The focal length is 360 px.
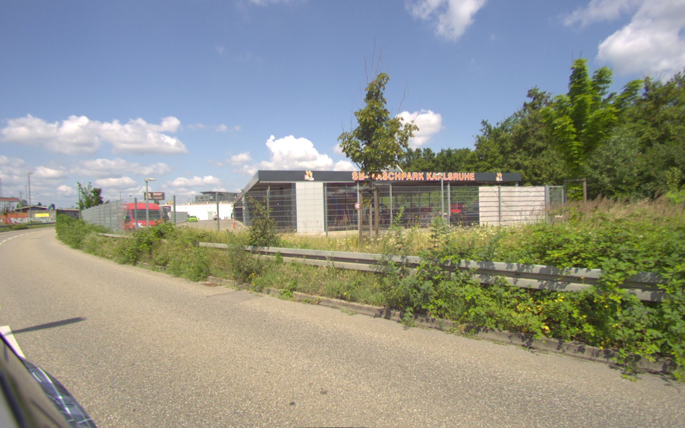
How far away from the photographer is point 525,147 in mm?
33548

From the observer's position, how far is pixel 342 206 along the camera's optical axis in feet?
41.9

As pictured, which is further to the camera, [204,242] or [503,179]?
[503,179]

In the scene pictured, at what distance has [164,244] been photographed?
1130cm

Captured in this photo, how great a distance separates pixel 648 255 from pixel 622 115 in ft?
26.9

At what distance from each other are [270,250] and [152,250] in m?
5.58

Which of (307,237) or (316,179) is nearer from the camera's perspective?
(307,237)

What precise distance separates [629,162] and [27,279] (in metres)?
29.0

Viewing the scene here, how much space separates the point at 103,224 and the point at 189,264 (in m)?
17.7

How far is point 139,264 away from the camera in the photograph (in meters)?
11.6

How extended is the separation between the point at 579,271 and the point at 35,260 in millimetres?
18356

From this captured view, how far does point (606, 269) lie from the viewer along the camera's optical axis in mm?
4535

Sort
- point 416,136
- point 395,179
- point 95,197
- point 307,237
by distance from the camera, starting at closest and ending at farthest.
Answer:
1. point 416,136
2. point 307,237
3. point 395,179
4. point 95,197

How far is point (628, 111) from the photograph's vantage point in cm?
1003

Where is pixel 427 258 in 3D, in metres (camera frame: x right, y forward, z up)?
(1.37, 5.38, -0.66)

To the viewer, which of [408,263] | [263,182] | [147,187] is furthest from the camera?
[263,182]

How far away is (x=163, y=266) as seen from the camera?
1043 cm

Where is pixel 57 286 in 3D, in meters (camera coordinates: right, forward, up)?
(-6.50, 8.26, -1.67)

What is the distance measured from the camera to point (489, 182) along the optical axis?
26.2 meters

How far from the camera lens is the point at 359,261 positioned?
250 inches

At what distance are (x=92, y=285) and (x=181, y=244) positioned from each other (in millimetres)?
2451

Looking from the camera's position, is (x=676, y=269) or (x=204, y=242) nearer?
(x=676, y=269)

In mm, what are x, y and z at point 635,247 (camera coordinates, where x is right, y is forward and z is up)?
(3598, 4286, -406)
